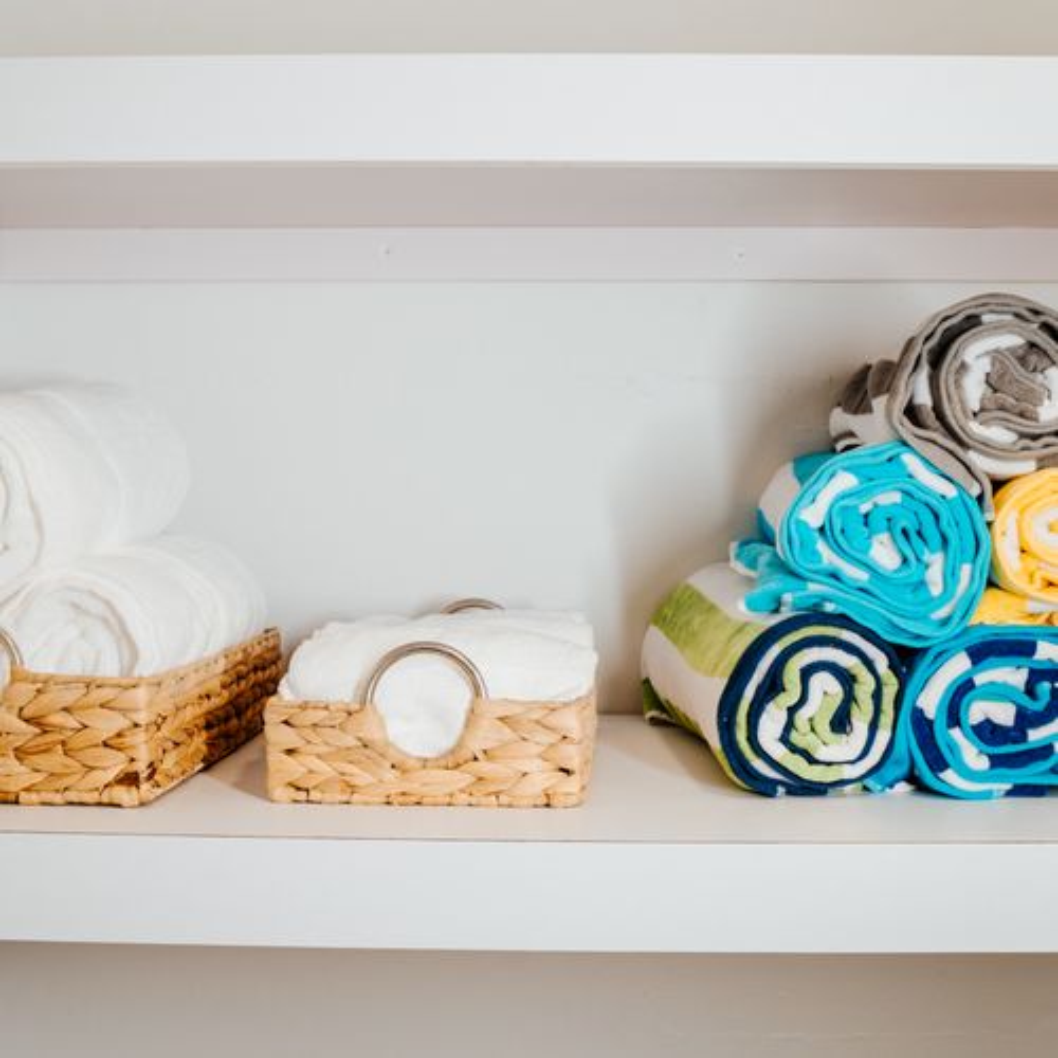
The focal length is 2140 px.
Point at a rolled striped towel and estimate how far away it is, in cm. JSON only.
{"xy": [775, 690], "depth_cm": 178.7}
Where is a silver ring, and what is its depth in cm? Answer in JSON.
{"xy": [426, 648], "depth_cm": 177.4}
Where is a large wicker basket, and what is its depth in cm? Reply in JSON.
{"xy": [460, 775], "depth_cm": 178.5}
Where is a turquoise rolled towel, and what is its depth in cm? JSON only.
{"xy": [870, 544], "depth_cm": 181.4}
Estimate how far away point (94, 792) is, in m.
1.780
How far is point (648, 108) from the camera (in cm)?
166.8
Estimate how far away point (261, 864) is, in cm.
168.0
